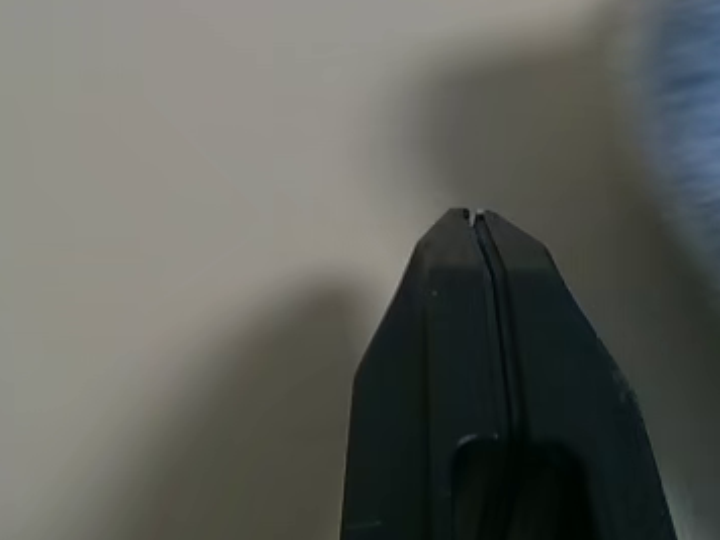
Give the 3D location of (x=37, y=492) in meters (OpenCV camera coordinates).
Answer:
(-0.054, 0.037, 0.142)

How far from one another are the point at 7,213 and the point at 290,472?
0.075m

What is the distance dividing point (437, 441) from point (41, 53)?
0.439 ft

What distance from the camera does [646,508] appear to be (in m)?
0.074

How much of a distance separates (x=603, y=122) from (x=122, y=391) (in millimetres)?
107

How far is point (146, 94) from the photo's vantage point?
0.545 feet

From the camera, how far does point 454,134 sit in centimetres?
16.1

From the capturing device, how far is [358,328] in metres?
0.149

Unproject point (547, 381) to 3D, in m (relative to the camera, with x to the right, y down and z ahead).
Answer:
(0.020, 0.012, 0.084)

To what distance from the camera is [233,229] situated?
0.515ft

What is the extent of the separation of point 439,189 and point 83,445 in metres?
0.080

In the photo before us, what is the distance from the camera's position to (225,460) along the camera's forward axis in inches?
5.62

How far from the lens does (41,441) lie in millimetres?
145

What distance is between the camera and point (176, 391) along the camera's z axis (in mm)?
147

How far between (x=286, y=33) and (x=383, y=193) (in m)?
0.043

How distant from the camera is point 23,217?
0.518 feet

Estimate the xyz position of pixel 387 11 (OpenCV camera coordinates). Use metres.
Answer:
(0.006, -0.057, 0.170)
